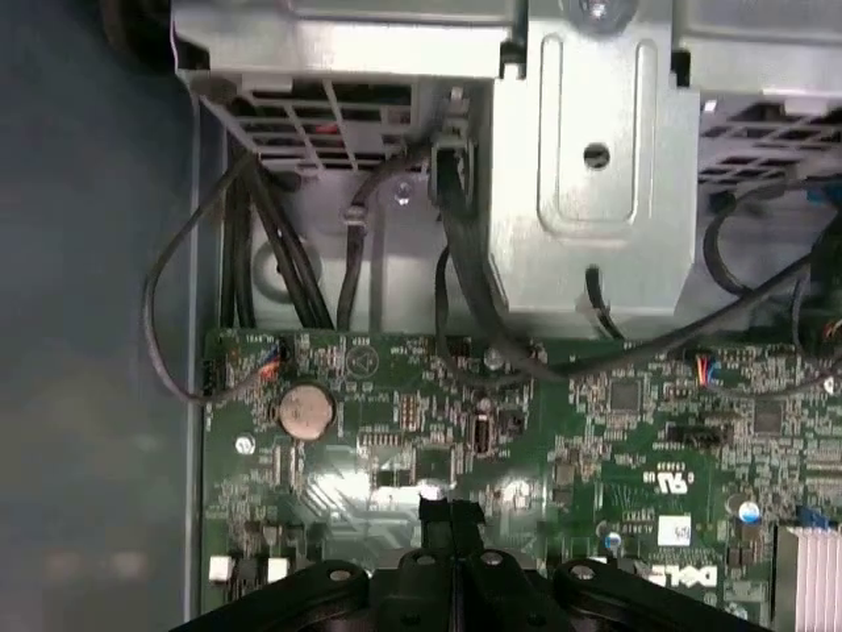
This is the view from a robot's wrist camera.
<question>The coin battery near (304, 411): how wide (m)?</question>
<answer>0.020 metres</answer>
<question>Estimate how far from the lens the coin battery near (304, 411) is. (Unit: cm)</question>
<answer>19.5 centimetres</answer>
